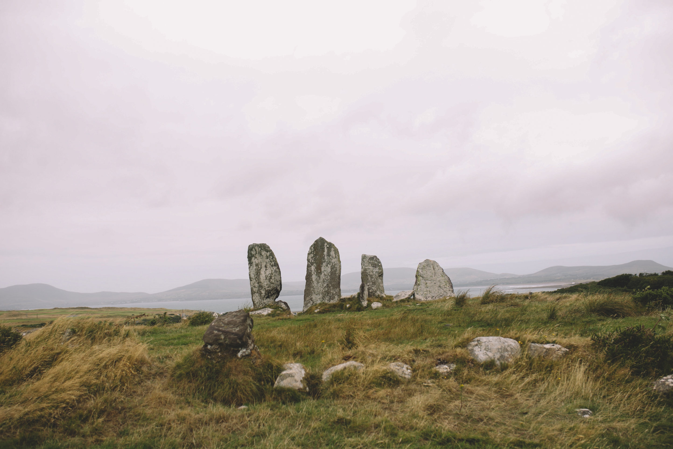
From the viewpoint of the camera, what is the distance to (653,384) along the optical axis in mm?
4969

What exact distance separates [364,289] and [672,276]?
18.2 m

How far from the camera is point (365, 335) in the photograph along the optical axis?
8.60 meters

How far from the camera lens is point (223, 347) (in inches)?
241

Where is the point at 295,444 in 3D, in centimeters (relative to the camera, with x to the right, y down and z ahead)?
(-51, 275, 387)

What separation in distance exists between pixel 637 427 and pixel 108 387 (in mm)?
7903

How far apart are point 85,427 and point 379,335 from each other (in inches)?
262

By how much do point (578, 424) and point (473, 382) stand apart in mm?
1659

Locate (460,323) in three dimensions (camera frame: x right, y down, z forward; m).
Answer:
(4.16, 3.33, 10.38)

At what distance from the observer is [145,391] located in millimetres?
5535

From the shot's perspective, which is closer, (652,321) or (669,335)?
(669,335)

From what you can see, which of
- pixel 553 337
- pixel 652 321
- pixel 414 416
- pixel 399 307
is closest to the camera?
pixel 414 416

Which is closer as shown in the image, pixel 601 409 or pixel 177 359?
pixel 601 409

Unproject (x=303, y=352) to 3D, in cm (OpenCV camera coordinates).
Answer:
(-85, 336, 810)

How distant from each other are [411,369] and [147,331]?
11.3m

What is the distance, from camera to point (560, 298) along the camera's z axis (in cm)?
1447

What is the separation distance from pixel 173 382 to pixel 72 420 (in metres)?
1.58

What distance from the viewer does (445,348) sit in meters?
7.11

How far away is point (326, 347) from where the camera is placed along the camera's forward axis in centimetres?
828

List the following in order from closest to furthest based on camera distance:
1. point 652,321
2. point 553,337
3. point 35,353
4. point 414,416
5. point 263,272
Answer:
point 414,416
point 35,353
point 553,337
point 652,321
point 263,272

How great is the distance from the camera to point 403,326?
33.8 feet

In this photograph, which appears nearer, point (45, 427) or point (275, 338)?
point (45, 427)

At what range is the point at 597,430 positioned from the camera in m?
3.93
